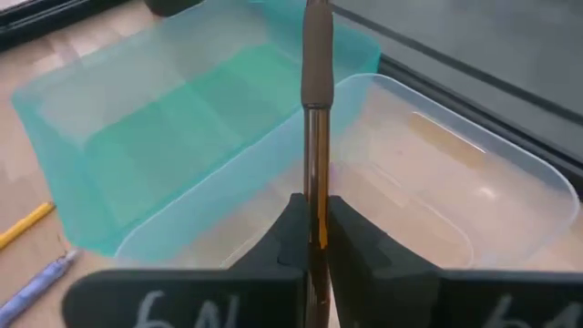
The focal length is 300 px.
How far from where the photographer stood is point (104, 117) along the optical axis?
0.981 feet

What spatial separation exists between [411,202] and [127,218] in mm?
230

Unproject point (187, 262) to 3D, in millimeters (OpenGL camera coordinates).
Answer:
(-76, -73, -218)

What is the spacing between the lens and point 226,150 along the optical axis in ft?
0.91

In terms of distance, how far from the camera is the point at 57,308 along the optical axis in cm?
20.7

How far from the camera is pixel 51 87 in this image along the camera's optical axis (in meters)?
0.25

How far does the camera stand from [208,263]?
21.7cm

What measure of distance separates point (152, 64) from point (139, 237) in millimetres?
216

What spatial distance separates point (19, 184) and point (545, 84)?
52.5cm

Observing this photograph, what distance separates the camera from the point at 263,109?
0.30m

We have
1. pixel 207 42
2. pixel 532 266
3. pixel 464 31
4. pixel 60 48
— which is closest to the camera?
pixel 532 266

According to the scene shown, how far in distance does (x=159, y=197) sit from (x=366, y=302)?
8.95 inches

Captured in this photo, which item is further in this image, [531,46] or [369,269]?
[531,46]

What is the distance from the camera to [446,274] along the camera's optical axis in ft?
0.12

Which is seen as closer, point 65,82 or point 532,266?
point 532,266

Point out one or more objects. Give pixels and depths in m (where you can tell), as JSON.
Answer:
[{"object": "dark brown stick", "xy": [315, 108], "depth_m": 0.104}, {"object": "clear tray", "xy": [428, 173]}]

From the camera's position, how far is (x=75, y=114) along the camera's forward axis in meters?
0.28

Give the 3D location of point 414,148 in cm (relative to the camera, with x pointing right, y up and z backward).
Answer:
(11.0, 1.4, -26.2)
